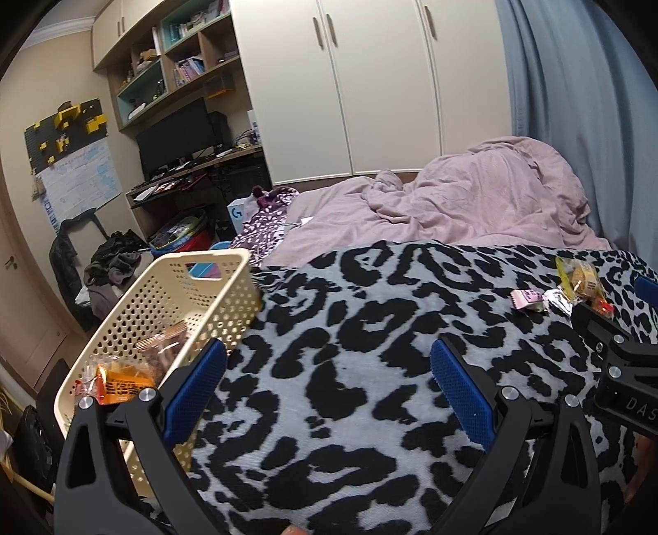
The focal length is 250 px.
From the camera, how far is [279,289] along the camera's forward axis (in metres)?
0.289

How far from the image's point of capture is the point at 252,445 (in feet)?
0.478

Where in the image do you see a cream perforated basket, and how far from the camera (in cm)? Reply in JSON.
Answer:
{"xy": [173, 305], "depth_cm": 34.3}

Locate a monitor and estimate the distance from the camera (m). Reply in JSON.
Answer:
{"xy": [181, 136], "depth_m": 1.405}

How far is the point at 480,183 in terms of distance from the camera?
2.198ft

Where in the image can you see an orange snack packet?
(119, 383)

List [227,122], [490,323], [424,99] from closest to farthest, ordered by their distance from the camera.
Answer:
[490,323]
[424,99]
[227,122]

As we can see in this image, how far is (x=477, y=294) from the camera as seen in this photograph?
0.739ft

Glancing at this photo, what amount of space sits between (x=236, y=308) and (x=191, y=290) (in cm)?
16.1

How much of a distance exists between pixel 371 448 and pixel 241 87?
1.994 meters

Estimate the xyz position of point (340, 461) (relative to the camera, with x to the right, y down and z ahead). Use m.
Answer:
(0.009, 0.125, 0.131)

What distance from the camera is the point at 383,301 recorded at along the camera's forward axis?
9.58 inches

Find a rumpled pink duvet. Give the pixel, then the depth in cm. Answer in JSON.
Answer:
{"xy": [452, 206], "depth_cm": 68.5}

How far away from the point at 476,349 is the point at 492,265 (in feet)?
0.386

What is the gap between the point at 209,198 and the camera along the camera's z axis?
6.534 ft

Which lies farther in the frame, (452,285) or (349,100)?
(349,100)

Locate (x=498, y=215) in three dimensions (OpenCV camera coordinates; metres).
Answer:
(0.502, -0.160, 0.603)

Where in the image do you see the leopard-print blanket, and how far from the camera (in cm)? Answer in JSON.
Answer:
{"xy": [350, 371], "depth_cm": 18.8}

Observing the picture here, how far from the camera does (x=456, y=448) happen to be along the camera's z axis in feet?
0.390

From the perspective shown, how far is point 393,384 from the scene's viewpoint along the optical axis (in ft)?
0.561

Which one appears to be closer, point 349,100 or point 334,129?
point 349,100

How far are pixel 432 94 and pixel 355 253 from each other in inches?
40.93
